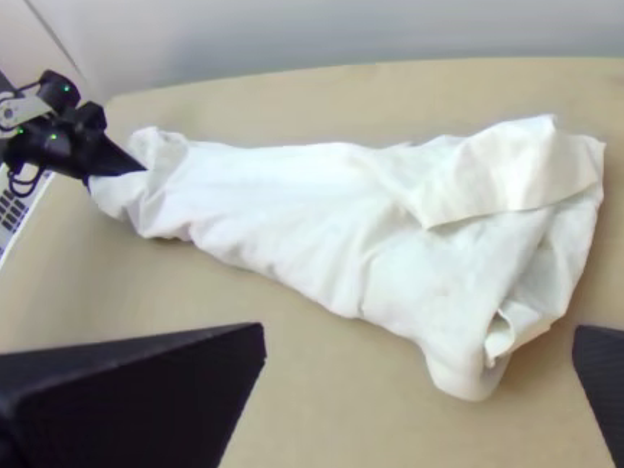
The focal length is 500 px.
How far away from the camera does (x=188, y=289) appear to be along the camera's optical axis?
50.9cm

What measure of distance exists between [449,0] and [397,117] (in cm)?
22.4

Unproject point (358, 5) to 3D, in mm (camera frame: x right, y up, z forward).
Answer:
(57, 332, 666)

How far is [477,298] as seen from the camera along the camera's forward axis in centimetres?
29.2

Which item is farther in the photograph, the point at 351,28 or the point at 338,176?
the point at 351,28

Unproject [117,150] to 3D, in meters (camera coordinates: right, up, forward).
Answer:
(-0.247, 0.098, 0.582)

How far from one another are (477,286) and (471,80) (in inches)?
11.27

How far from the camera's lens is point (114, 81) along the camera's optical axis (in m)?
1.160

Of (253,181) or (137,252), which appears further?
(137,252)

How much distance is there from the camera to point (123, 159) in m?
0.580

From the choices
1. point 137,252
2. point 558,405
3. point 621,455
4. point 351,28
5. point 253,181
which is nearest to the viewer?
point 621,455

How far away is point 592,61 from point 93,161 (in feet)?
1.921

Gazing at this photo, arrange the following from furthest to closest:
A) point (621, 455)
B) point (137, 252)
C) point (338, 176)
point (137, 252), point (338, 176), point (621, 455)

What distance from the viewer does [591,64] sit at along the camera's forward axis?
429mm

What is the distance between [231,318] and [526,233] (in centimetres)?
27.6

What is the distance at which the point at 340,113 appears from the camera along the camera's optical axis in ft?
1.823

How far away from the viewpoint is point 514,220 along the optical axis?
32.1cm

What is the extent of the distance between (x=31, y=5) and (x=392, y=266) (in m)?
1.215

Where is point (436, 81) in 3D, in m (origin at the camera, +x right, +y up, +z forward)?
(0.133, 0.168, 0.514)

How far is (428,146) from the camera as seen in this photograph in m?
0.394

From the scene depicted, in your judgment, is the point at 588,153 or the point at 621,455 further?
the point at 588,153

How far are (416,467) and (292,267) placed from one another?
0.627 feet

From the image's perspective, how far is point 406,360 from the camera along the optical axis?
0.356 meters
